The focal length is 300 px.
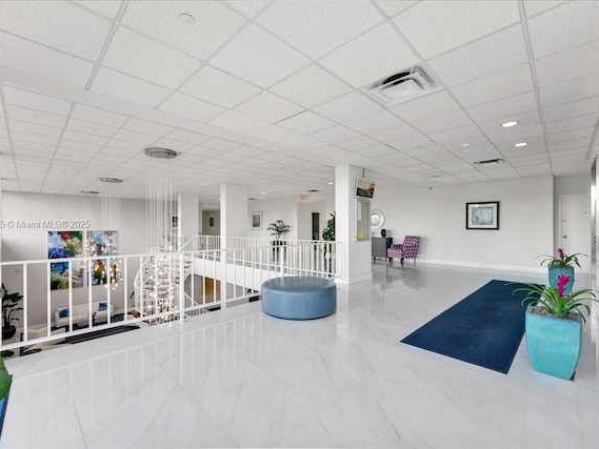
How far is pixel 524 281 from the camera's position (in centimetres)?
672

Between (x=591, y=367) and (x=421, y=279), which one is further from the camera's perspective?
(x=421, y=279)

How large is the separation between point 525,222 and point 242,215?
799 cm

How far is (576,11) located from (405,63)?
107cm

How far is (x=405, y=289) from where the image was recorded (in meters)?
5.81

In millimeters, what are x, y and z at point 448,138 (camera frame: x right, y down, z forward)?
(2250, -1302, 4568)

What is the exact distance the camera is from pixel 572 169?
7.11 m

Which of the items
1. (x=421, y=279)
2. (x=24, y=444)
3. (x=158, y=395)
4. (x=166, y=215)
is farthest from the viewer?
(x=166, y=215)

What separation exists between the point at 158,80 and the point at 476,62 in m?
2.82

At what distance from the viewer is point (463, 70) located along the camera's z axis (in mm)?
2693

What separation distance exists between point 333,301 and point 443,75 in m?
2.95

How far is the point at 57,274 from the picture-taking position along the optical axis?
427 inches

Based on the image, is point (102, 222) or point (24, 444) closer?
point (24, 444)

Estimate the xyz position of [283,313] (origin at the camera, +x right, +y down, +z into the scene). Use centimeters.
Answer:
(-21, 119, 396)

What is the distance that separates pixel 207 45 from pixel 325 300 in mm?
3159

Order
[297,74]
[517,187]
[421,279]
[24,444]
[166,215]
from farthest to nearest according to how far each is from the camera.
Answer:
[166,215]
[517,187]
[421,279]
[297,74]
[24,444]

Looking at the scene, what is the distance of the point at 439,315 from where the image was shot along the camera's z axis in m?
4.17

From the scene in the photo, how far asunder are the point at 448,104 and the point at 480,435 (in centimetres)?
309

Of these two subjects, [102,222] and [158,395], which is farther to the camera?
[102,222]

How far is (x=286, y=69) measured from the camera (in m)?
2.62

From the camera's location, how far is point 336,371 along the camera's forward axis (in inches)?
102

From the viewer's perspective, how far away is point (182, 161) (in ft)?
19.2

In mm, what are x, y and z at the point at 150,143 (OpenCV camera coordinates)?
(-2353, -1272, 4640)
